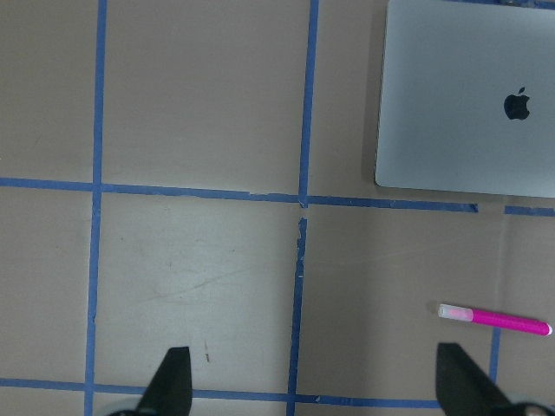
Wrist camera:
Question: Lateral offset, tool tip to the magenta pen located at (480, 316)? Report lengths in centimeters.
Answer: 22.2 centimeters right.

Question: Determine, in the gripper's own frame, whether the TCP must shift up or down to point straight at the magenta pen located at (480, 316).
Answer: Down.

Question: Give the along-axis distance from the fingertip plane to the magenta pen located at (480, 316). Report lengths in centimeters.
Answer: 29.7 centimeters.

